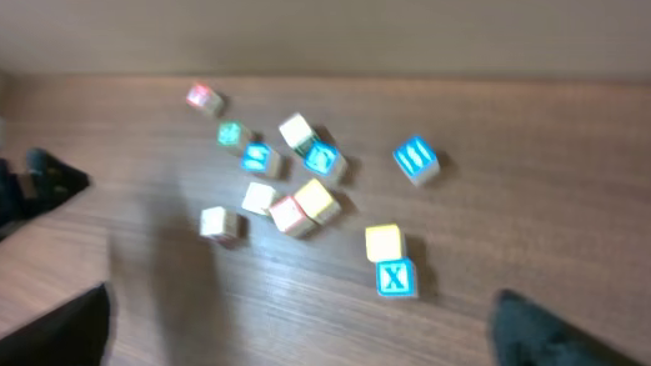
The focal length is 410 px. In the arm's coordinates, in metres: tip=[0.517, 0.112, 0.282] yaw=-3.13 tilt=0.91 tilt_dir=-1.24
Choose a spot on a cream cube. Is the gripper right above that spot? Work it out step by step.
Cream cube: at (385, 240)
Spot straight below the gripper: (433, 332)
Gap right in the image ≈ -0.029 m
Gap up in the image ≈ 0.076 m
Image right, in the arm's axes = (cos(yaw), sin(yaw)) = (cos(-3.13), sin(-3.13)) = (-1.000, -0.012)
Image up, in the arm's axes = (-sin(yaw), cos(yaw)) = (0.012, -1.000)
Move = gap right × image right + gap up × image up = -0.029 × (-1.000, -0.012) + 0.076 × (0.012, -1.000) = (0.030, -0.076) m
Target = tip + move = (0.517, 0.112) + (0.030, -0.076) = (0.547, 0.036) m
Distance to move = √(0.030² + (-0.076)²) = 0.082 m
Lined up (within 0.02 m)? 0.082 ≥ 0.02, so no
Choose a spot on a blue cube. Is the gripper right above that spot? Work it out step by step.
Blue cube: at (396, 272)
Spot straight below the gripper: (433, 332)
Gap right in the image ≈ -0.021 m
Gap up in the image ≈ 0.047 m
Image right, in the arm's axes = (cos(yaw), sin(yaw)) = (cos(-3.13), sin(-3.13)) = (-1.000, -0.012)
Image up, in the arm's axes = (-sin(yaw), cos(yaw)) = (0.012, -1.000)
Move = gap right × image right + gap up × image up = -0.021 × (-1.000, -0.012) + 0.047 × (0.012, -1.000) = (0.022, -0.047) m
Target = tip + move = (0.517, 0.112) + (0.022, -0.047) = (0.539, 0.065) m
Distance to move = √(0.022² + (-0.047)²) = 0.052 m
Lined up (within 0.02 m)? 0.052 ≥ 0.02, so no
